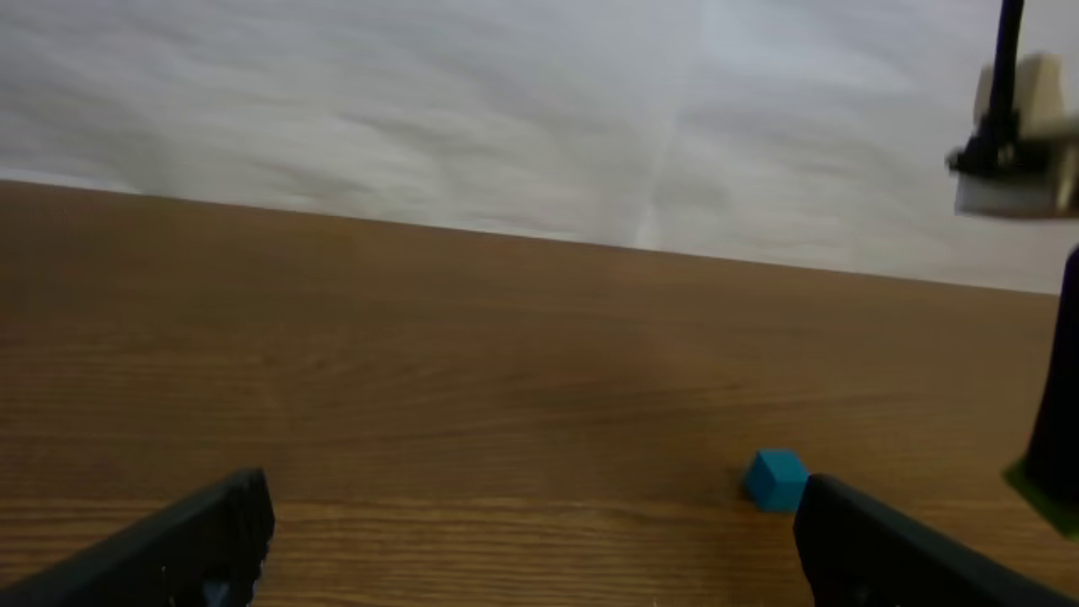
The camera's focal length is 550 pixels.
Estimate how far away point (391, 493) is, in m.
0.305
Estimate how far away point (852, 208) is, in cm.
68.3
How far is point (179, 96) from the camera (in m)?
0.525
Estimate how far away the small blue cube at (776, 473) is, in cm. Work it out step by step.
Actual span ~ 4.1 cm
Endpoints: (765, 511), (785, 448)
Span in the image = sqrt((785 - 765)**2 + (511 - 448)**2) = 66 px
Depth = focal length * actual span / span in the image = 550 * 4.1 / 66 = 34.2 cm
